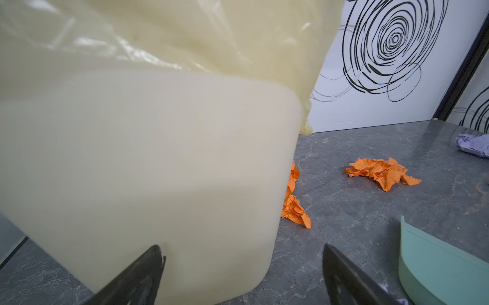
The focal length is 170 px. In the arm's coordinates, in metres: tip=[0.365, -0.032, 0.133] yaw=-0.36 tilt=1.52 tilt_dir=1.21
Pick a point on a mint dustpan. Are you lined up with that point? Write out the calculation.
Mint dustpan: pixel (444, 276)
Where the gripper would land, going straight down: below the image
Offset right in the image ≈ 0.243 m
Offset up in the image ≈ 0.051 m
Image right, in the arm's axes = (cos(yaw), sin(yaw)) = (cos(-0.36), sin(-0.36)) = (0.936, -0.352)
Image up, in the arm's axes = (-sin(yaw), cos(yaw)) = (0.352, 0.936)
Move = offset right · image right + offset up · image up = 0.243 · (0.936, -0.352) + 0.051 · (0.352, 0.936) = (0.245, -0.038) m
Target = tip + move = (0.365, -0.032) + (0.245, -0.038) = (0.610, -0.070) m
Distance to move = √(0.245² + (-0.038)²) = 0.248 m
Lined up (within 0.02 m)? 0.248 ≥ 0.02, so no
